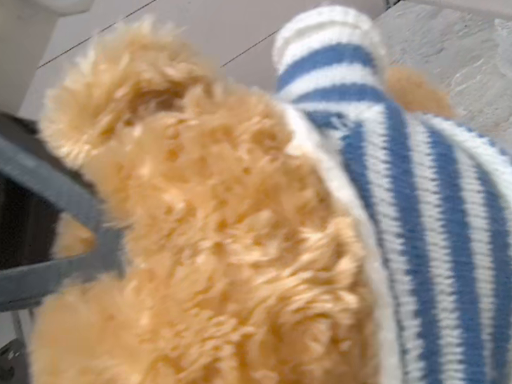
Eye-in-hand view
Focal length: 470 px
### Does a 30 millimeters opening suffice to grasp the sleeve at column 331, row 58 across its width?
no

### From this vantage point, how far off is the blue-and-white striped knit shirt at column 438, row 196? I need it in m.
roughly 0.120 meters

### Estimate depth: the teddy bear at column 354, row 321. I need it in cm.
roughly 10.8 centimeters

